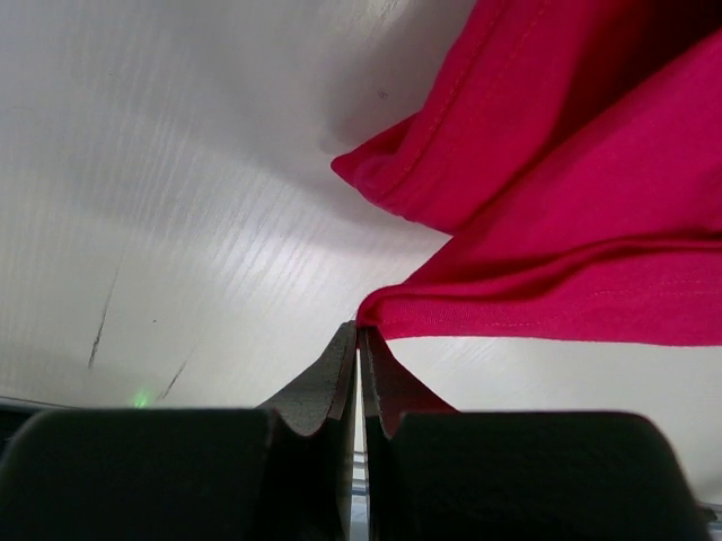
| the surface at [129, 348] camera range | 21.6 cm. |
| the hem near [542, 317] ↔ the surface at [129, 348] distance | 19.2 cm. |
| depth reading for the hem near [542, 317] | 17.9 cm. |
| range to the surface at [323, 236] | 17.5 cm. |
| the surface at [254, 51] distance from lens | 12.4 cm. |
